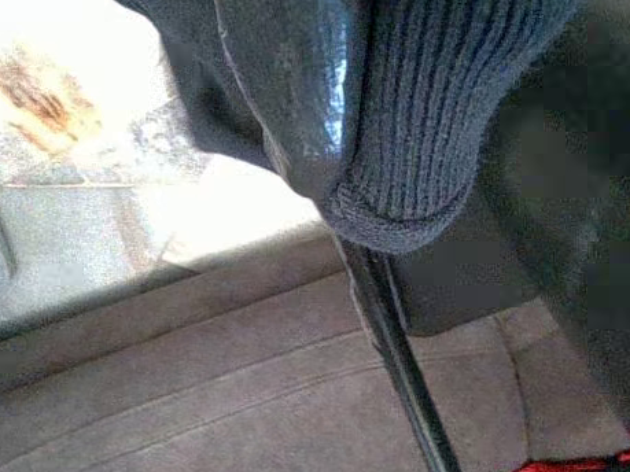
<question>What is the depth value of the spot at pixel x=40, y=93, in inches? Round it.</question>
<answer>About 28 in.</answer>
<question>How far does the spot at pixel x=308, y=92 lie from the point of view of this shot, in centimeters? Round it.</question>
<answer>6 cm.</answer>
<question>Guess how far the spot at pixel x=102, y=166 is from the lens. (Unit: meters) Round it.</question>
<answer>Somewhere near 0.78 m.</answer>
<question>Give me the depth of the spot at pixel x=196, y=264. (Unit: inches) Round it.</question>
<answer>About 35 in from the camera.</answer>
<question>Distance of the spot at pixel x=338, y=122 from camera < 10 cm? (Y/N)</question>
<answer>Y</answer>
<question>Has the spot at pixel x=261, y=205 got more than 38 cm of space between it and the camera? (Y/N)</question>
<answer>Y</answer>
